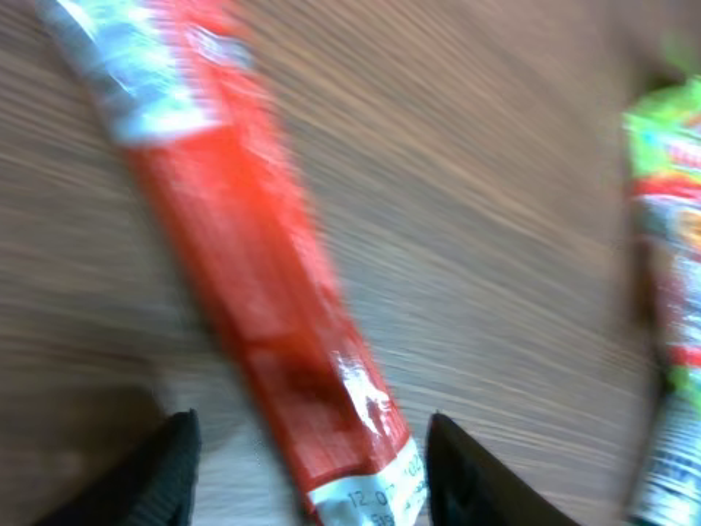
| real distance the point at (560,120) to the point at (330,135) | 4.4 inches |
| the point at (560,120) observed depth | 7.4 inches |
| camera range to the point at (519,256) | 6.8 inches |
